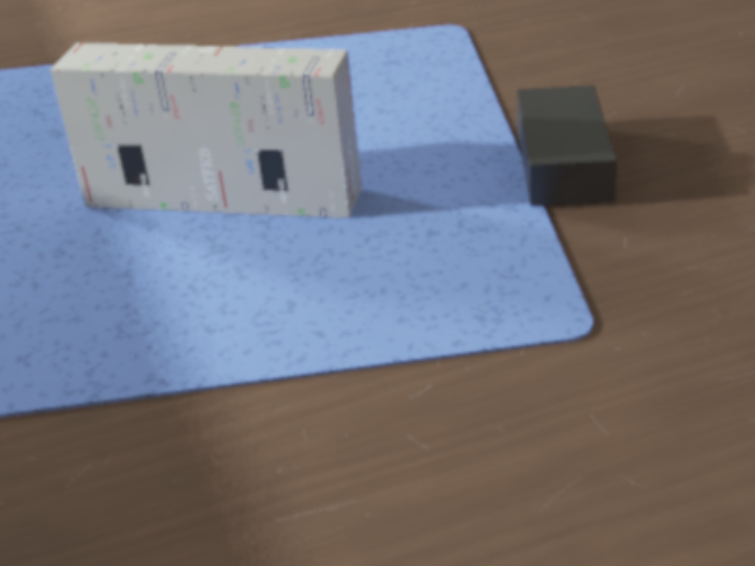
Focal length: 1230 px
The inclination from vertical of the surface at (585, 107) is 90°.
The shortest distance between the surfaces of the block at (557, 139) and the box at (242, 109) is 9cm.
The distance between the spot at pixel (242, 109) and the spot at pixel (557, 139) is 18cm.
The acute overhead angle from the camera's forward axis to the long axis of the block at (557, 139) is 4°.
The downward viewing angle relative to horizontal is 33°.
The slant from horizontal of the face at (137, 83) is 90°.
